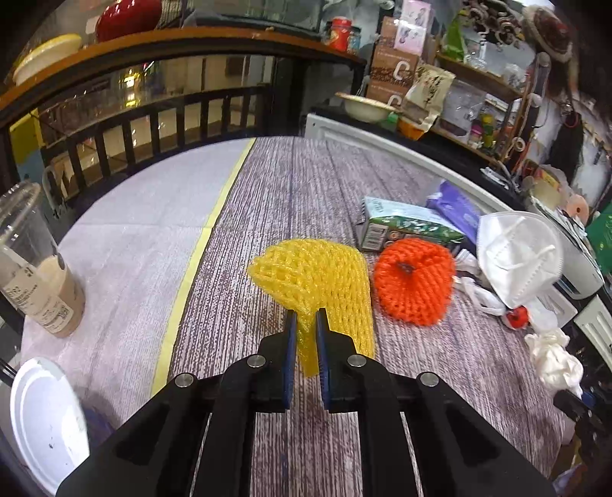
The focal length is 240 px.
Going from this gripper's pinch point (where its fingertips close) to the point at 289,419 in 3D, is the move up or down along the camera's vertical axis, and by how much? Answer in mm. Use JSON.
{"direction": "down", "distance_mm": 70}

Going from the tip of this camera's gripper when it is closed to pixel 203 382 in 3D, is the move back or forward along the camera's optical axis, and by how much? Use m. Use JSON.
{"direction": "back", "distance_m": 0.061}

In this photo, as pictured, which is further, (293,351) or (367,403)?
(293,351)

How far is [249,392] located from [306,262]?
98 millimetres

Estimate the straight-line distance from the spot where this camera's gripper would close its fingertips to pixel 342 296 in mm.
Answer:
29

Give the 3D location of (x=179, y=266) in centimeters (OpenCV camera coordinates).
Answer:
(-11.9, 0.9, 19.8)

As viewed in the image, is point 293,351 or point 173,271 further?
point 173,271

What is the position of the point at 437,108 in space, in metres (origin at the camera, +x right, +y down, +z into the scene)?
(0.376, -0.429, 0.500)

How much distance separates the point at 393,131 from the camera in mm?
600

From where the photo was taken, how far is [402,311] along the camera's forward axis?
0.180 m

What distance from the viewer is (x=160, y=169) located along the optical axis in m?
0.332

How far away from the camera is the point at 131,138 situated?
72.4 cm

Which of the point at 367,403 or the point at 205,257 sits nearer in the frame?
the point at 367,403

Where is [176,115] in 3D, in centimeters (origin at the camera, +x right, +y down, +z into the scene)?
(-62.6, -67.6, 84.7)

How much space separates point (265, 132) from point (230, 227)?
4.169ft

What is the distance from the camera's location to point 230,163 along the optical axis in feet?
1.195

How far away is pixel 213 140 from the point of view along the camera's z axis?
1.068m

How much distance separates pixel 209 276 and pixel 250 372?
0.143 meters

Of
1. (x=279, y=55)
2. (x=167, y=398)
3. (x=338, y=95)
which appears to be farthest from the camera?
(x=279, y=55)

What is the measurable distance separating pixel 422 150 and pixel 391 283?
0.567 metres

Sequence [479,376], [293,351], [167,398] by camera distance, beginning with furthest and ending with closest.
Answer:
1. [479,376]
2. [293,351]
3. [167,398]

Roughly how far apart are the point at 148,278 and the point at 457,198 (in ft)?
1.269

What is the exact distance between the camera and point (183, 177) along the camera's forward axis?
315 millimetres

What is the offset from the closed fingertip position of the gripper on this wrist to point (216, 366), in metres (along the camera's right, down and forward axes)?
(-0.063, 0.041, 0.012)

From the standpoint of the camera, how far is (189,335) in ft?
0.506

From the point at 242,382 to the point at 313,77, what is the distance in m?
1.391

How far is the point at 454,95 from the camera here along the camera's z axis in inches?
21.87
